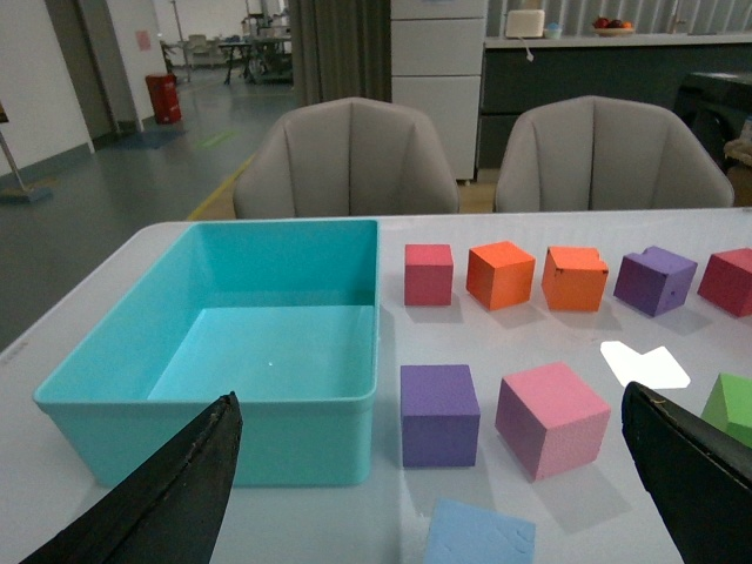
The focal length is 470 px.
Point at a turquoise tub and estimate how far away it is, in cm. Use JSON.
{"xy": [260, 310], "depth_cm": 59.2}
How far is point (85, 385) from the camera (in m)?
0.362
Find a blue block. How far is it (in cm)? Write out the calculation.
Position in the image: (468, 535)
Endpoints: (430, 531), (535, 531)
Size in pixels = 535 - 430 = 105 px
Actual size ~ 6.0 cm
Depth = focal length * actual size / size in pixels = 470 * 6.0 / 105 = 26.9 cm
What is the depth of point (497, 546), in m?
0.260
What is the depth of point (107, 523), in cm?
6.5
